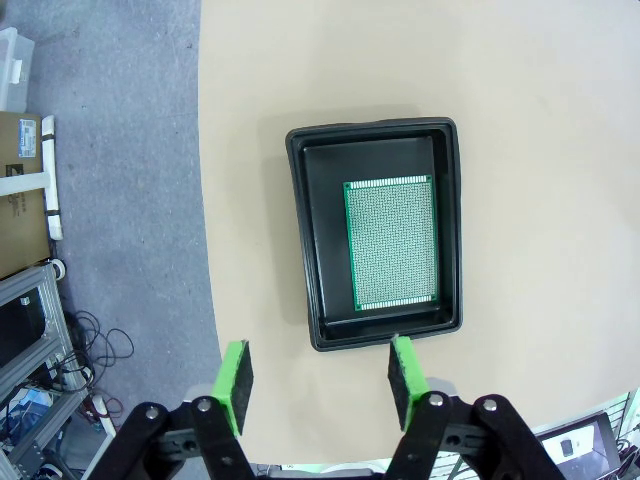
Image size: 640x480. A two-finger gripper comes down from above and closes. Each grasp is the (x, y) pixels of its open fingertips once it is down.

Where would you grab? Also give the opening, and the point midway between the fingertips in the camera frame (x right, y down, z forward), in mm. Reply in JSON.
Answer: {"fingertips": [[281, 229], [330, 212]], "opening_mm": 44, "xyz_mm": [-12, -20, 306]}

